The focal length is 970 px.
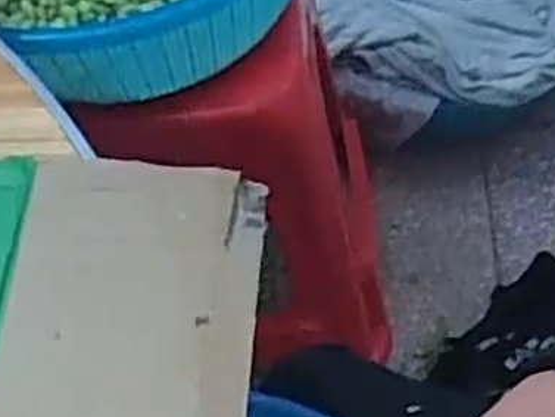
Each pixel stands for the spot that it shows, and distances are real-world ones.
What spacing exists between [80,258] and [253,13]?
1.347 ft

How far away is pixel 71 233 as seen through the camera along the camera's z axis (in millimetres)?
476

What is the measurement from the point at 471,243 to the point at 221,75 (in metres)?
0.550

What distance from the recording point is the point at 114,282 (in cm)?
46.3

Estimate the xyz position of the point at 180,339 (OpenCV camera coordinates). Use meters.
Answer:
(-0.043, 0.059, 0.442)

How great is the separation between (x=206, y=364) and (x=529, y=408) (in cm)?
14.2

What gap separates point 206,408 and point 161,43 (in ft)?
1.369

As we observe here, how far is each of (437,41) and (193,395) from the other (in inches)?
36.48

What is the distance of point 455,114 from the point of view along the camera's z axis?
1.278 metres

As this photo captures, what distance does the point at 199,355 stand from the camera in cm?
43.6

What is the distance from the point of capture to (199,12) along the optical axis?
2.510 ft

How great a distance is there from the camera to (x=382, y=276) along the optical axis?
1.312 m

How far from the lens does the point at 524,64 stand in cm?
125.2

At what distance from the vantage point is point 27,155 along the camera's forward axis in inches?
20.57

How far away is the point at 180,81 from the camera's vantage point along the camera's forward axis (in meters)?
0.860

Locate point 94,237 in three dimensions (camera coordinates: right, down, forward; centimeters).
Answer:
(-8.6, 1.5, 47.5)

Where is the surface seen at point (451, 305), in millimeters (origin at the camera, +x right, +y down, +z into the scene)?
(230, 128, 1261)
